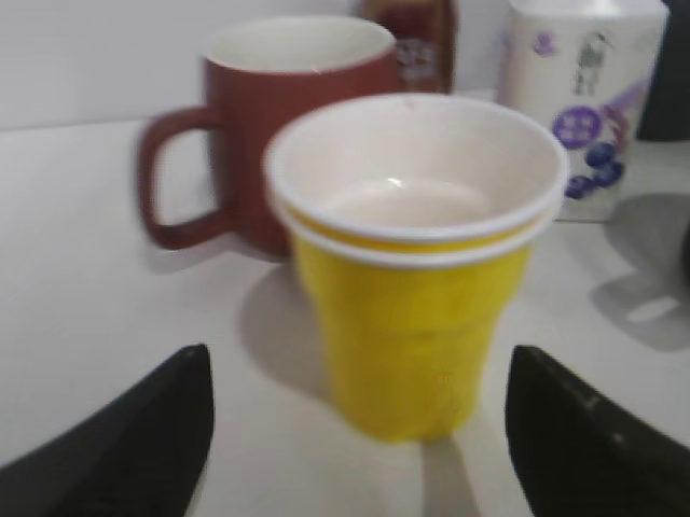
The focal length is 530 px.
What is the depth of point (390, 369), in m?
0.135
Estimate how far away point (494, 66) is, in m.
0.407
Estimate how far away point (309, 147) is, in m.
0.147
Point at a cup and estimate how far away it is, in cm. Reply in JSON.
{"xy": [413, 199], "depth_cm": 15.6}
